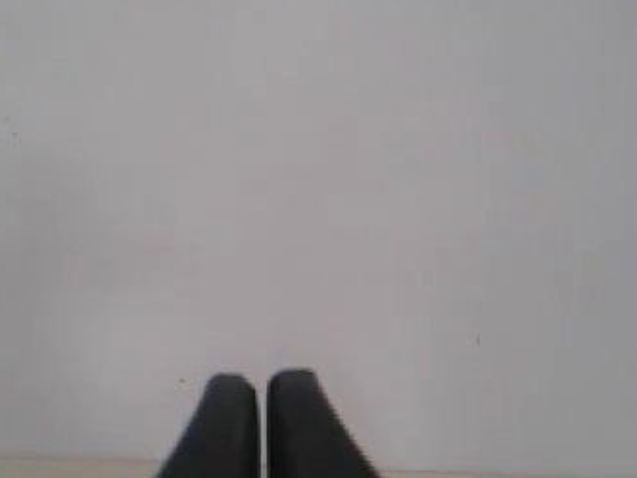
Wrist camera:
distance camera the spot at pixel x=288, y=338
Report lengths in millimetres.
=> 696 mm.
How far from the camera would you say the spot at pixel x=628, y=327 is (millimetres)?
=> 664 mm.
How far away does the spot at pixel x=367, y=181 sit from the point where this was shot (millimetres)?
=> 654 mm.
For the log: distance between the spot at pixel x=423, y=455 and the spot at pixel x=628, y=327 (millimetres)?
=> 173 mm.
